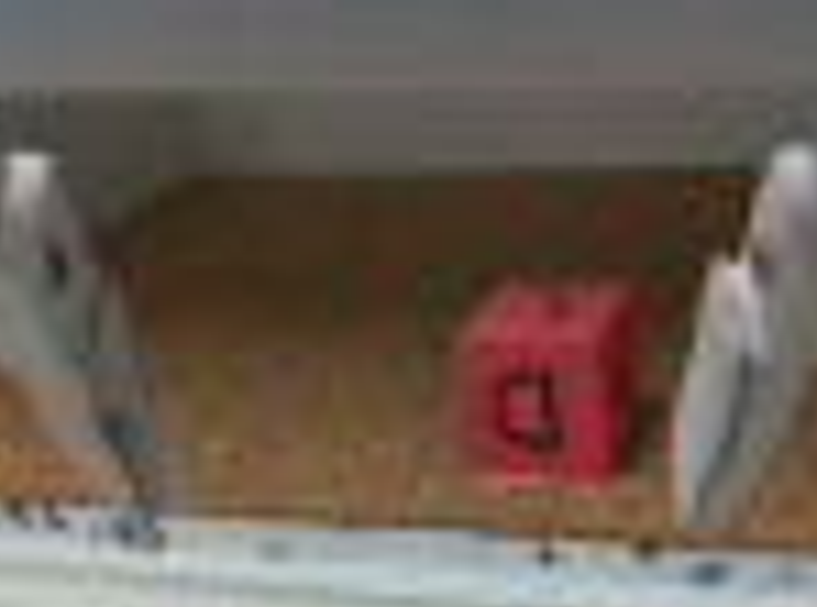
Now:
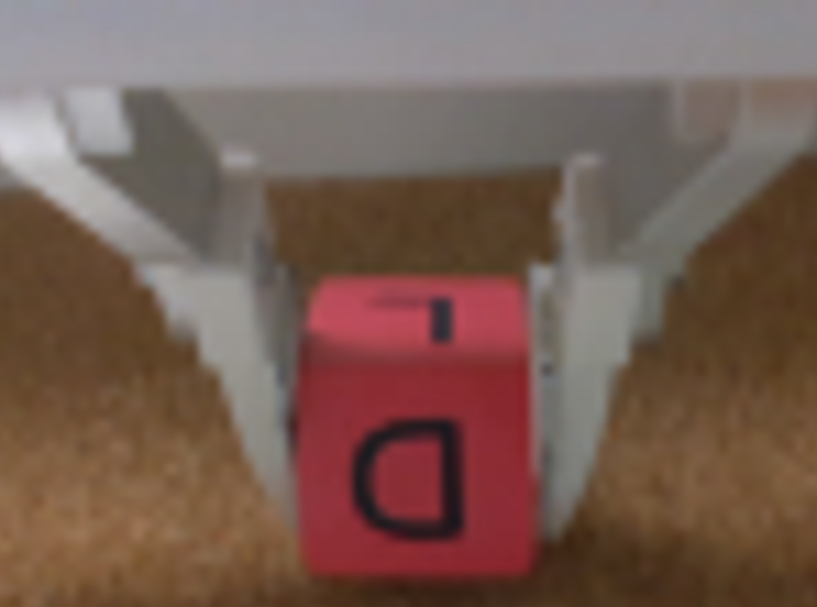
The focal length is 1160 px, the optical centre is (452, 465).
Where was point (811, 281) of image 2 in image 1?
out of view
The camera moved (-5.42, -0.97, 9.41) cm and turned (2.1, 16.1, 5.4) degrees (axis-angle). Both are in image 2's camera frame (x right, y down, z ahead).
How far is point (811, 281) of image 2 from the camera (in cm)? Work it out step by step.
Match in image 1: out of view, so can't triangulate
Estimated depth ≈ 31.3 cm
